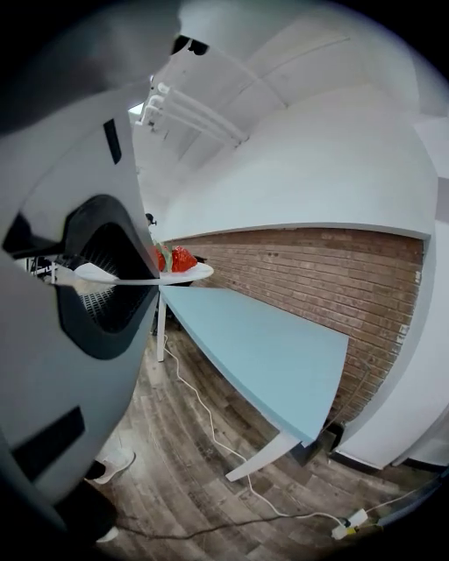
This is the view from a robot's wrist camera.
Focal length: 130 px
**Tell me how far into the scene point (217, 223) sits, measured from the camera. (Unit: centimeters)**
about 157 cm

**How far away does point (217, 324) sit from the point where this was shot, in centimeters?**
about 58 cm

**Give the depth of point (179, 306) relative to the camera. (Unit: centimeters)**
about 69 cm

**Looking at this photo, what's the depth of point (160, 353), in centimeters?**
about 109 cm

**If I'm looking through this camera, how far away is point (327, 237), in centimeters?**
about 77 cm

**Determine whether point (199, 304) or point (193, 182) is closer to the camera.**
point (199, 304)

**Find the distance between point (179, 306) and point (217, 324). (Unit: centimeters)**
about 25 cm

